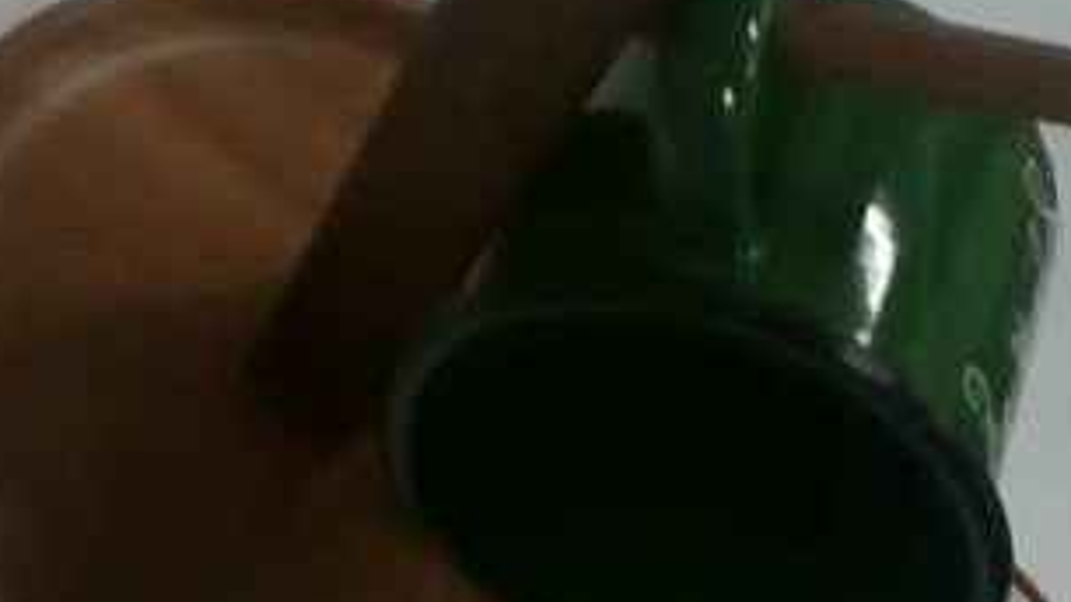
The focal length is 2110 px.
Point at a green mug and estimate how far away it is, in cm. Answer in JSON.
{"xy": [701, 418], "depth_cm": 34.7}
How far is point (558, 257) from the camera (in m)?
0.28
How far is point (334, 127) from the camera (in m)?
0.40
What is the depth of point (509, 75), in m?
0.28
